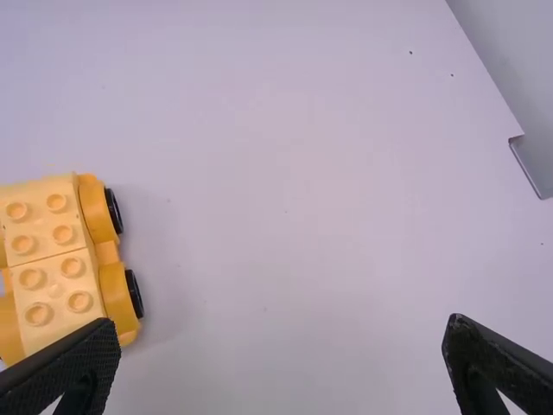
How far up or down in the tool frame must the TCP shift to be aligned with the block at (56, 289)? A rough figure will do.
Down 0.02 m.
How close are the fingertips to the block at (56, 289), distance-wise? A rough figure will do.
0.11 m.
